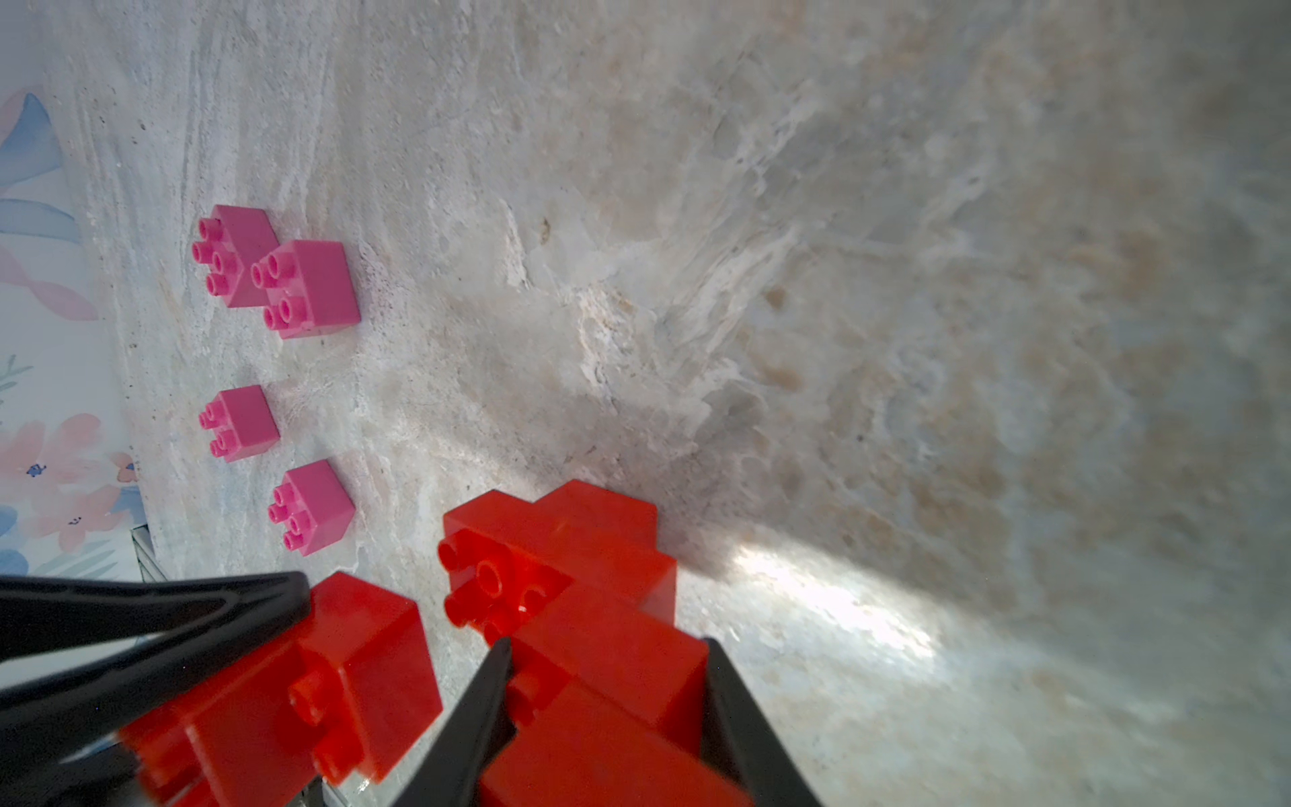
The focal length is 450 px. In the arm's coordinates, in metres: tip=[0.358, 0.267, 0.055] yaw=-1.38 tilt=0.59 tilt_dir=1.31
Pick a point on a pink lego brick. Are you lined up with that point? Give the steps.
Pink lego brick: at (235, 415)
Where the gripper would land: (695, 566)
Error right in the image ≈ -0.261 m
Error up in the image ≈ 0.010 m
Image right, in the arm's axes = (cos(yaw), sin(yaw)) = (cos(-1.38), sin(-1.38)) = (0.190, -0.982)
Image up, in the arm's axes = (-sin(yaw), cos(yaw)) = (0.982, 0.190)
Move = error right × image right + error up × image up = -0.261 × (0.190, -0.982) + 0.010 × (0.982, 0.190) = (-0.040, 0.258) m
Goal = tip + move = (0.358, 0.267) + (-0.040, 0.258) = (0.318, 0.525) m
Distance to move = √((-0.040)² + 0.258²) = 0.261 m
Lined up (within 0.02 m)? 0.261 ≥ 0.02, so no
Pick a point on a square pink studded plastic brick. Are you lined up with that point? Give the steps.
Square pink studded plastic brick: at (239, 239)
Where the gripper would land: (695, 566)
Error right in the image ≈ -0.213 m
Error up in the image ≈ 0.092 m
Image right, in the arm's axes = (cos(yaw), sin(yaw)) = (cos(-1.38), sin(-1.38)) = (0.190, -0.982)
Image up, in the arm's axes = (-sin(yaw), cos(yaw)) = (0.982, 0.190)
Move = error right × image right + error up × image up = -0.213 × (0.190, -0.982) + 0.092 × (0.982, 0.190) = (0.050, 0.227) m
Goal = tip + move = (0.358, 0.267) + (0.050, 0.227) = (0.408, 0.494) m
Distance to move = √(0.050² + 0.227²) = 0.232 m
Lined up (within 0.02 m)? 0.232 ≥ 0.02, so no
